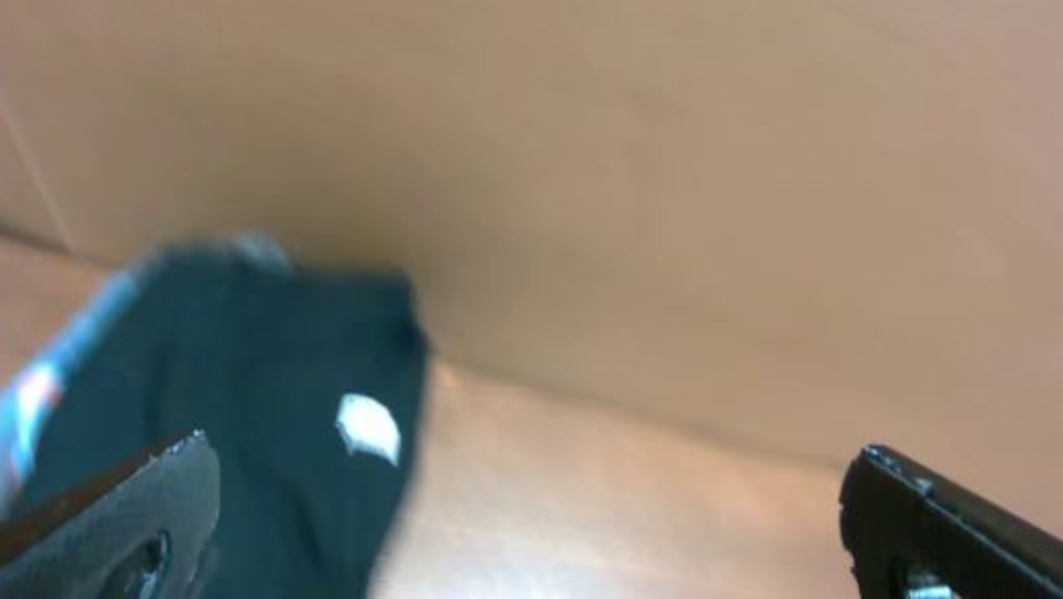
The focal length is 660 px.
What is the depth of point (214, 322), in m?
0.454
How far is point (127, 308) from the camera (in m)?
0.449
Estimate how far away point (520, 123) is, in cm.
42.1
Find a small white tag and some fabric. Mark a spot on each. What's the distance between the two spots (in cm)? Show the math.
Small white tag: at (365, 424), depth ≈ 43.8 cm
Fabric: at (243, 345), depth ≈ 45.1 cm
Difference across the image ≈ 10.1 cm
Depth difference = 45.1 − 43.8 = 1.3 cm
Straight-line distance = √(difference across the image² + depth difference²) = √(10.1² + 1.3²) = 10.2 cm
